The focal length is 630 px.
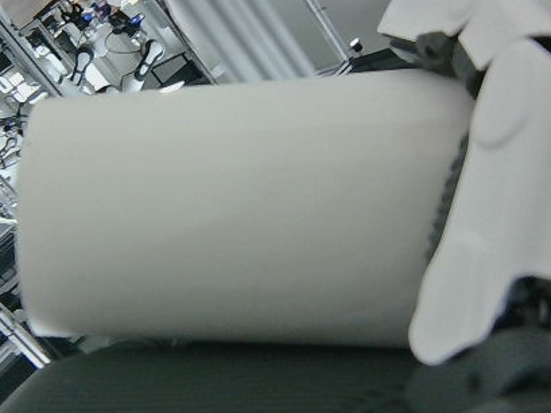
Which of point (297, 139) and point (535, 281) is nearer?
point (535, 281)

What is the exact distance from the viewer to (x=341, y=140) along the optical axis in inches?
4.03

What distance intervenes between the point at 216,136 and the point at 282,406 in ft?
0.149

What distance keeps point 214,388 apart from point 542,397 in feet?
0.138

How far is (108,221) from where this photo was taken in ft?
0.344

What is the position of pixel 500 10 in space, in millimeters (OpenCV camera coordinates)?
(33, -29, 92)

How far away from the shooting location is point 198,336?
0.373 ft

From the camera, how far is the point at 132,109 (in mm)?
114

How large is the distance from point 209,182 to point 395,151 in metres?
0.031

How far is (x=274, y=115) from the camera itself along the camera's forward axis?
107 millimetres

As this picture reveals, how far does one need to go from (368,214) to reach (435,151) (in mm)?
15

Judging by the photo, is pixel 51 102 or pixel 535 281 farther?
pixel 51 102

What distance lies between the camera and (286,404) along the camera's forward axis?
3.38 inches

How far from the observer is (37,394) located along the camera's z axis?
88mm

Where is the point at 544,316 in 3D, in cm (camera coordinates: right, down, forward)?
(3.2, 1.3, 7.8)

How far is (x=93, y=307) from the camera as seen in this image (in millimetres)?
111

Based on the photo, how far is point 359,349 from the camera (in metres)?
0.109

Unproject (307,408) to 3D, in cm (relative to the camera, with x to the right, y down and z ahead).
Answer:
(0.4, 2.7, 8.5)

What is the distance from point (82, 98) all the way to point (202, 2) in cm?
43.4

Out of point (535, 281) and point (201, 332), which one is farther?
point (201, 332)

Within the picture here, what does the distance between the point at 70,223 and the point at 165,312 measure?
0.073 ft
